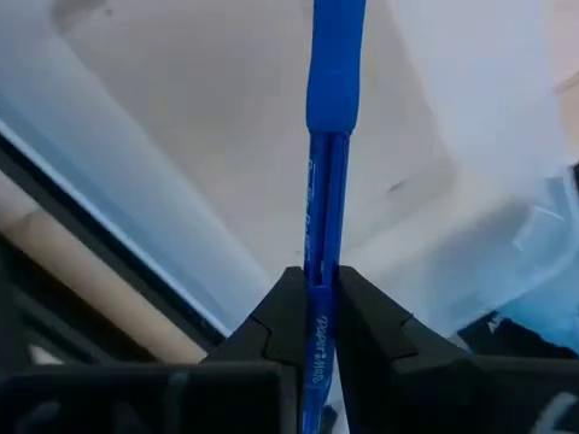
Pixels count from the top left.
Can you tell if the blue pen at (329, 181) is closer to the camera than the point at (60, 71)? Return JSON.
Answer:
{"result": true}
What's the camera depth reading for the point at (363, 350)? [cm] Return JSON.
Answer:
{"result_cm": 7.0}
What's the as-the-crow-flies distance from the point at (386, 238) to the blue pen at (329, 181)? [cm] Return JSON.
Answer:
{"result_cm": 13.0}
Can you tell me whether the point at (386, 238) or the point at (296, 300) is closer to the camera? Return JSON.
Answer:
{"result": "point at (296, 300)"}
